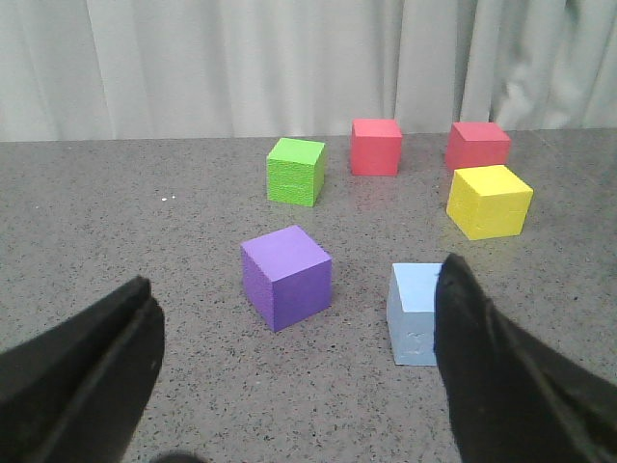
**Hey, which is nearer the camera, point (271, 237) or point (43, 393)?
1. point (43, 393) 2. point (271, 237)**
1

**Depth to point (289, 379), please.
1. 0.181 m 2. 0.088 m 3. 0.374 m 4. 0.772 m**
3

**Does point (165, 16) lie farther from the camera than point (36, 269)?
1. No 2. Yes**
2

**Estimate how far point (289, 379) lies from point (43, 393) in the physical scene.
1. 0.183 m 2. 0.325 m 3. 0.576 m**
2

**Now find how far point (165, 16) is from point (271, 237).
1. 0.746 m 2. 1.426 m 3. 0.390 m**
3

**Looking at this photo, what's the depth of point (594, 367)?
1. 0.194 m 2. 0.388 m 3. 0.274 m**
2

